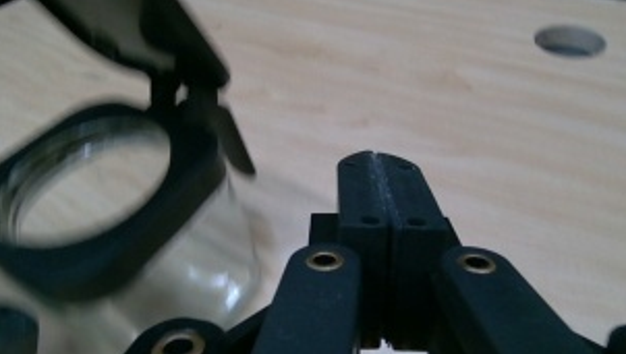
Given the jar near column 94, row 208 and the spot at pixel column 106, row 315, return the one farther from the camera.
jar near column 94, row 208

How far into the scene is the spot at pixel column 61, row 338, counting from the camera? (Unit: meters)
0.209

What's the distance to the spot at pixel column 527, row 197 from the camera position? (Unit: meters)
0.228

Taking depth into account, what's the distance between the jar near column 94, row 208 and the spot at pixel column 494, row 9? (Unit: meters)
0.343

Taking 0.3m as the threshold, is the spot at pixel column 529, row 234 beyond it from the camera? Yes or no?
no

